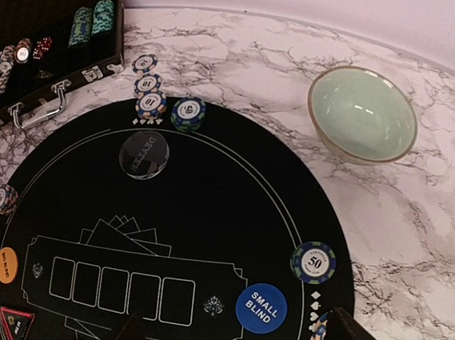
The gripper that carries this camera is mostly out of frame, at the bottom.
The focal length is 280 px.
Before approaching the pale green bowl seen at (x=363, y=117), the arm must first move 14.7 cm right and 3.6 cm up.
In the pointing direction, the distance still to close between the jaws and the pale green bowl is 22.5 cm.
